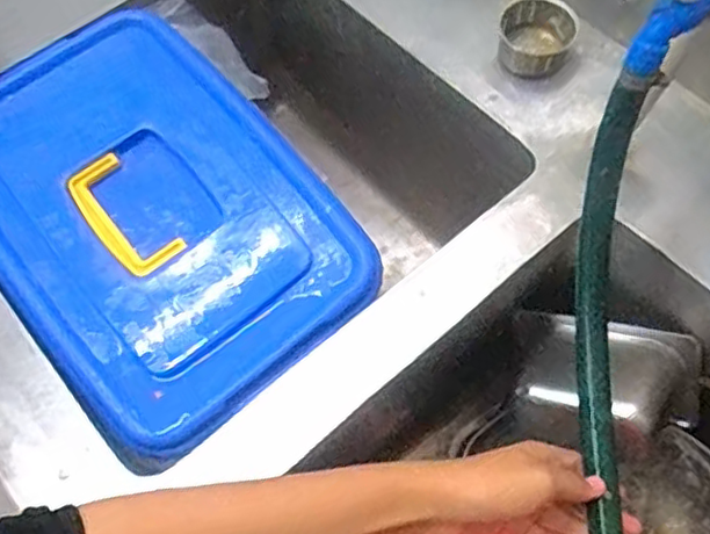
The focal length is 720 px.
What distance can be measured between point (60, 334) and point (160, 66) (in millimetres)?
278

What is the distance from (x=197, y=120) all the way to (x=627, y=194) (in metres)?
0.401

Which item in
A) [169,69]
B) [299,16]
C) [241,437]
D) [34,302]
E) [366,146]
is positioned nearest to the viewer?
[241,437]

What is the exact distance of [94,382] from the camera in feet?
2.048

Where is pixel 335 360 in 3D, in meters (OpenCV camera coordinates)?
(-0.016, 0.075, 0.585)

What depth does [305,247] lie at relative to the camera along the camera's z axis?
64.3cm

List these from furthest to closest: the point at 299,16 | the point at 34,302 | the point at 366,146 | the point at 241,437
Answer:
the point at 366,146 → the point at 299,16 → the point at 34,302 → the point at 241,437

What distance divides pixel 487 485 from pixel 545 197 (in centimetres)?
30.7

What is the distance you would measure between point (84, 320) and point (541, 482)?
0.405 m

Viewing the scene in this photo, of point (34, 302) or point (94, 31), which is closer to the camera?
point (34, 302)

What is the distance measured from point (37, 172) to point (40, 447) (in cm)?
26.9

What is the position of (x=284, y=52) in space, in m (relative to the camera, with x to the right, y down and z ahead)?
(-0.085, -0.260, 0.869)

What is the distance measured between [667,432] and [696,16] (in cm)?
41.7

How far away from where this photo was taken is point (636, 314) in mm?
678

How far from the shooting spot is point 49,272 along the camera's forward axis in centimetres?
64.0

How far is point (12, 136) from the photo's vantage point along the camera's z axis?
69.3cm

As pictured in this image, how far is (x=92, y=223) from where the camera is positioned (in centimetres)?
65.4

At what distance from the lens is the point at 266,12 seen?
0.828 metres

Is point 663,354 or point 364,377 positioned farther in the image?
point 663,354

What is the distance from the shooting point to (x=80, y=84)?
70.3cm

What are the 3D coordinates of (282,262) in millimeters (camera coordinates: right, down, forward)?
(-64, -4, 639)

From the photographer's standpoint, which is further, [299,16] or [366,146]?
[366,146]

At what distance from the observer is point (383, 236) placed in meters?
0.966
